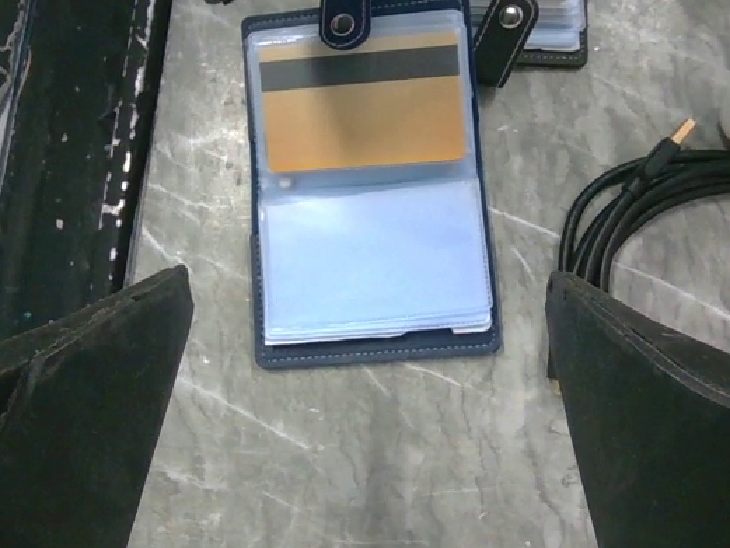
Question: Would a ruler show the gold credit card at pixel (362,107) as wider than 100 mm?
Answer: nope

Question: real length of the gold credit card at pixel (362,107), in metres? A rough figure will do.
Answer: That's around 0.09 m.

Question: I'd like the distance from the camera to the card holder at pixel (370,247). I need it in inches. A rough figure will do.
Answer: Around 10 in.

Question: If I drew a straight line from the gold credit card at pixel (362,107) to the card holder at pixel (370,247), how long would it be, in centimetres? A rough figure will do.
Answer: That's roughly 6 cm.

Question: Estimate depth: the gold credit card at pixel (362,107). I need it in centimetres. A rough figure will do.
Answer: About 26 cm from the camera.

